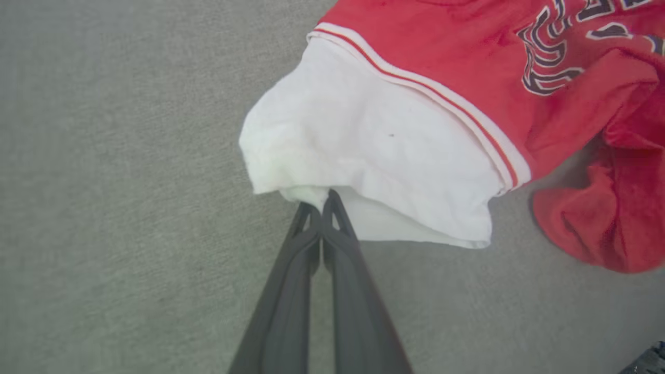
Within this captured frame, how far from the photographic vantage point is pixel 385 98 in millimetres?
155

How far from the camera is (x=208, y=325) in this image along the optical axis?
0.441 ft

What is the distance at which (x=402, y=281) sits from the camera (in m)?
0.149

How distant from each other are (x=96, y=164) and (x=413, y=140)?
19.3cm

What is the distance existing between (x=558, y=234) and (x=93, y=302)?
0.277 m

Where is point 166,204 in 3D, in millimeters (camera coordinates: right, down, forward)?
(-96, 15, 148)

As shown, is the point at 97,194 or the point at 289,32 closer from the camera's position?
the point at 97,194

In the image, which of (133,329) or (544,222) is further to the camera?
(544,222)

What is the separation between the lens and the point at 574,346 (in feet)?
0.498

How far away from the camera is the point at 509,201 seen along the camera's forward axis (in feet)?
0.540

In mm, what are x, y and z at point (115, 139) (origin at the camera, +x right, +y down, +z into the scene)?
(-137, -25, 158)

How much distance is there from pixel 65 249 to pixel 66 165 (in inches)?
2.06

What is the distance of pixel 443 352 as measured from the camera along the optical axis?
0.145m

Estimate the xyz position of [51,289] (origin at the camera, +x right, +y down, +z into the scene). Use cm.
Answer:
(-15.6, 6.2, 13.3)

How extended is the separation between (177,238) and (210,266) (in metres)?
0.025

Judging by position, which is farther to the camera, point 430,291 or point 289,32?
point 289,32

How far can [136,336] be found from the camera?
13.0cm

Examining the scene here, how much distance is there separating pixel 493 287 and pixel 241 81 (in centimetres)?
21.1

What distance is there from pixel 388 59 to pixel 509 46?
0.096 metres

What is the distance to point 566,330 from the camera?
0.155 m

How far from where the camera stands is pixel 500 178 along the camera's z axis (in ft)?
0.480
